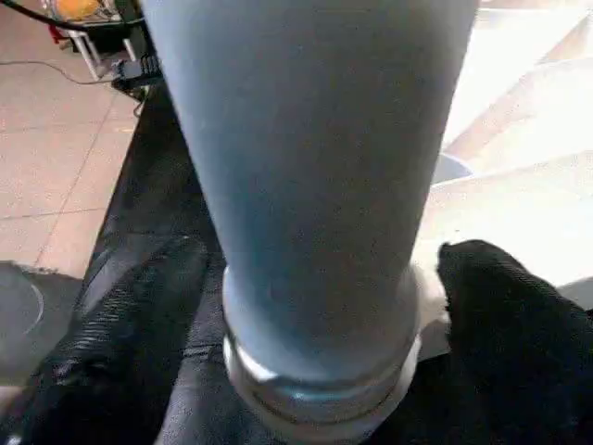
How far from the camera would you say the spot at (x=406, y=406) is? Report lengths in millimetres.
133

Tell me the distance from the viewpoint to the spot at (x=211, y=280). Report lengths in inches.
6.8

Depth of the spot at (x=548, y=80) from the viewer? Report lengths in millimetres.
224

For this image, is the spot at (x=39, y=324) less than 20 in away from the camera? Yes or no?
Yes

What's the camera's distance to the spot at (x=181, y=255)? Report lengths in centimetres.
8.3

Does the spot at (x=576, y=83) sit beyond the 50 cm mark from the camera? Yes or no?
No

